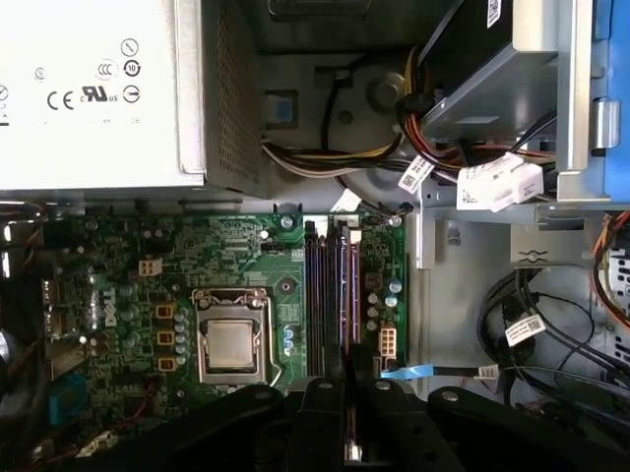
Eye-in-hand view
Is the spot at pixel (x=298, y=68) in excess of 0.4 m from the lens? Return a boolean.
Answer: False
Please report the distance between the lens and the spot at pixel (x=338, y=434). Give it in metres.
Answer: The distance from the camera to the spot at pixel (x=338, y=434) is 0.085 m.
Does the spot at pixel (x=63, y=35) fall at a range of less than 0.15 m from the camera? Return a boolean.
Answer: True
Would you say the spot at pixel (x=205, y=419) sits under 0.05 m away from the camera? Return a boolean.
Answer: False
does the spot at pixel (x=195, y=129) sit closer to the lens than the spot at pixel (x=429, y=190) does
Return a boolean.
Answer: True
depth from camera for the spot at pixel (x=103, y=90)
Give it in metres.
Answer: Along the camera's viewing axis, the spot at pixel (x=103, y=90) is 0.115 m out.
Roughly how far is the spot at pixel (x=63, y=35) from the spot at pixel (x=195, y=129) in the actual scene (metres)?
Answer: The Euclidean distance from the spot at pixel (x=63, y=35) to the spot at pixel (x=195, y=129) measures 0.047 m.
